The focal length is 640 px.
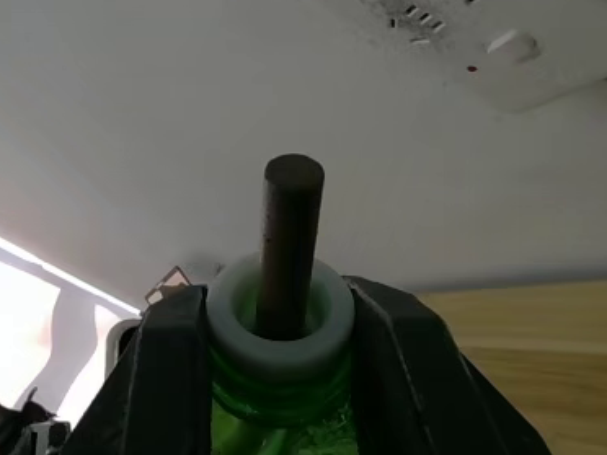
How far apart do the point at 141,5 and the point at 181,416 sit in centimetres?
33.5

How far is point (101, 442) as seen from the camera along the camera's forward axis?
6.4 centimetres

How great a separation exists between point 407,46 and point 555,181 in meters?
0.154

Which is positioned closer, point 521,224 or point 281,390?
point 281,390

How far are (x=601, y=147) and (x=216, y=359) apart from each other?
0.291m

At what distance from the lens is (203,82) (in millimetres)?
414

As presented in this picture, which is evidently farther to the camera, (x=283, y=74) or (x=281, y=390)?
(x=283, y=74)

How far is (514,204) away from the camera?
0.421m

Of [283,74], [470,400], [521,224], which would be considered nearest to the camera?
[470,400]

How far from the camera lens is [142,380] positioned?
0.225 ft

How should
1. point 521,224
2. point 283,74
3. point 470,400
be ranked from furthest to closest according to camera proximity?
point 521,224 → point 283,74 → point 470,400

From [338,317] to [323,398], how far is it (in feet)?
0.038

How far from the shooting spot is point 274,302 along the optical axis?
8.7 cm

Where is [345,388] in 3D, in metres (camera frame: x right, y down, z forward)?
(0.006, 0.023, 0.091)

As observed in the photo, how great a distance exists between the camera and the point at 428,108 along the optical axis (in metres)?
0.346

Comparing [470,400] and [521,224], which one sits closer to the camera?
[470,400]

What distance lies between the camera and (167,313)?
8.1 cm

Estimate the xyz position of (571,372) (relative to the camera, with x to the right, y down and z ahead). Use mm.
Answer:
(176, 96, 443)

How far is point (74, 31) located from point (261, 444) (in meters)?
0.389

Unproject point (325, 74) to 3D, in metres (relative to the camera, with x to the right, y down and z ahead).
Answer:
(0.011, -0.083, 0.351)

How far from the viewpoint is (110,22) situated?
384 millimetres

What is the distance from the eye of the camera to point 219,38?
0.356 m

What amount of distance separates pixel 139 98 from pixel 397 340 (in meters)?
0.434
